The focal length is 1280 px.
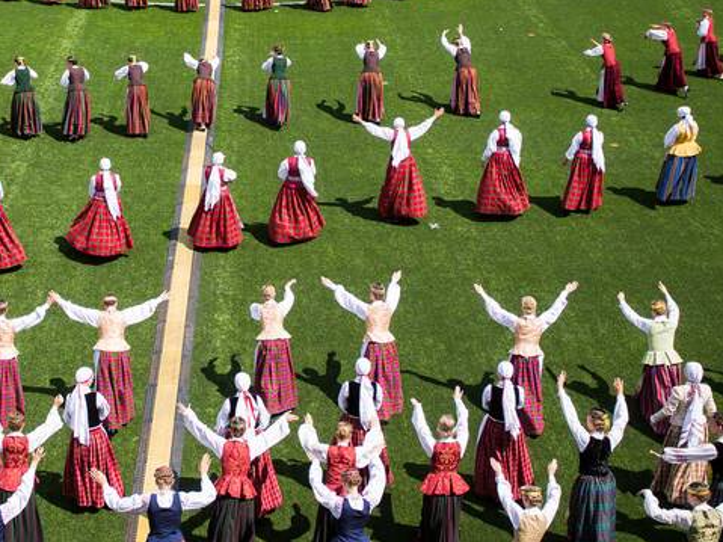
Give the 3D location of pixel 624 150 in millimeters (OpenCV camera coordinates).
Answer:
(3807, -1786, 19317)

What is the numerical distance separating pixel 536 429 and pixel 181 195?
6817mm

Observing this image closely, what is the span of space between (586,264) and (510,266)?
90cm

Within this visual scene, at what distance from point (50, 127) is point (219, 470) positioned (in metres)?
9.62

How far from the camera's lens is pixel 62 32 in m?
23.8

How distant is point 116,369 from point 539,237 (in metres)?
6.56

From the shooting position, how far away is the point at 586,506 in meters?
10.1

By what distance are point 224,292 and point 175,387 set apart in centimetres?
217

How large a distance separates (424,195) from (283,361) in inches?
218

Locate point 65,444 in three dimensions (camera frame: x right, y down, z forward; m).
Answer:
(-2.64, 1.56, 11.39)

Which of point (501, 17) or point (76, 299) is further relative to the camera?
point (501, 17)

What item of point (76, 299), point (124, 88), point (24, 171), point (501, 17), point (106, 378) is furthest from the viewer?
point (501, 17)

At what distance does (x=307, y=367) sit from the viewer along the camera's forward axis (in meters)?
12.9

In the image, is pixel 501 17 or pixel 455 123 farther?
pixel 501 17

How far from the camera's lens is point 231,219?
49.8ft

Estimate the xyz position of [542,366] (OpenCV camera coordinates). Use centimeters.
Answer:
(173, 91, 1288)

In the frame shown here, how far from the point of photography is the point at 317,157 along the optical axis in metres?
18.5

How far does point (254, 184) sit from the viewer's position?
1742 cm

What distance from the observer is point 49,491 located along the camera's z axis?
429 inches

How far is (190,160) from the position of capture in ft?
59.5

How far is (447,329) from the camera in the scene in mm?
13804

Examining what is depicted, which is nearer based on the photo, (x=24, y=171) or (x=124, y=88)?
(x=24, y=171)

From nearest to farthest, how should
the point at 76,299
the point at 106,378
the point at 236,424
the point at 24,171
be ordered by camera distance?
the point at 236,424, the point at 106,378, the point at 76,299, the point at 24,171
